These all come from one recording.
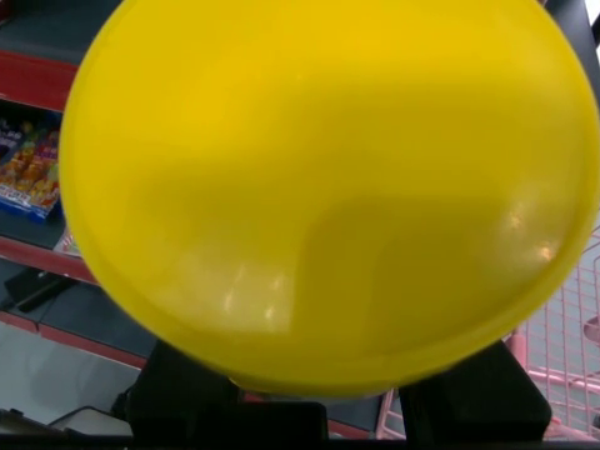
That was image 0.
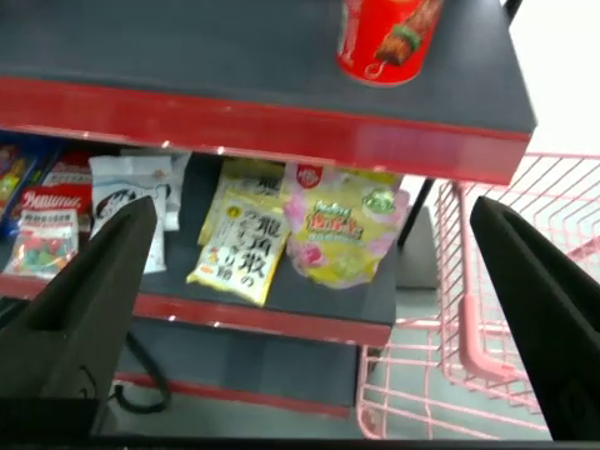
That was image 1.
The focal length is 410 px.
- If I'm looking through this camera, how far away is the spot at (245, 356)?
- 99.6 centimeters
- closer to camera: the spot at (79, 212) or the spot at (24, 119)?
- The spot at (24, 119)
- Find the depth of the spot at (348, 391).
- 97.2 centimeters
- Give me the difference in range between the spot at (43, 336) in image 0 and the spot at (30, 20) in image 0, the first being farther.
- 70.8 centimeters
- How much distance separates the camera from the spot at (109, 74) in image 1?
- 29.6 centimeters
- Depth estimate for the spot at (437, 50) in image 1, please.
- 33.4 centimeters
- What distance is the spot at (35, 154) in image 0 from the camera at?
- 76.5 centimeters
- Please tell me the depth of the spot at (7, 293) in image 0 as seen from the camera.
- 103.9 centimeters
